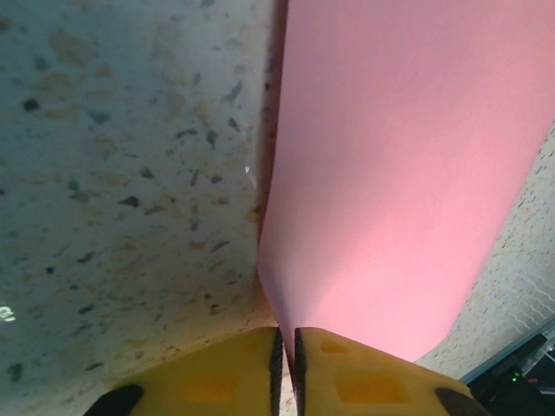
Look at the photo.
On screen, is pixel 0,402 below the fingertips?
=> yes
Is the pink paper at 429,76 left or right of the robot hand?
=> right
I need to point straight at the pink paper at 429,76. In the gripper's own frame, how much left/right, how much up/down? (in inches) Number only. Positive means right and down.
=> [1.1, -2.4]
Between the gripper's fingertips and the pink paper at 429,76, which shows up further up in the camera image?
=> the pink paper at 429,76
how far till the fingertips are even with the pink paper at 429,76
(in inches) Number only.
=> 0.6
